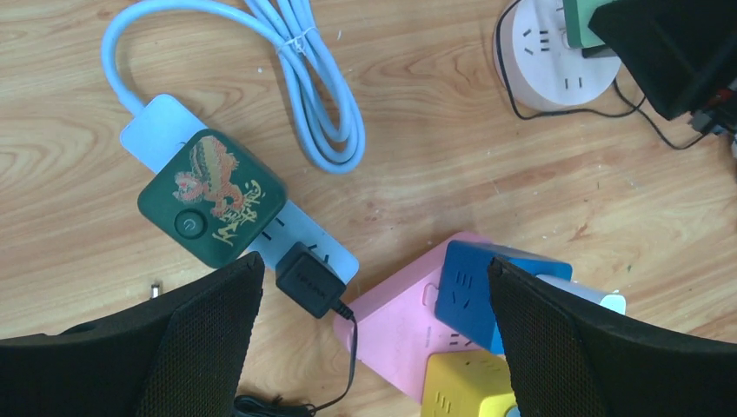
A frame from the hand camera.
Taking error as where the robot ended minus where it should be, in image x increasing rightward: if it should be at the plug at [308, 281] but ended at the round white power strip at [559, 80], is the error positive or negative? positive
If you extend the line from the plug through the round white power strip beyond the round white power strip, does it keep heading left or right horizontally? right
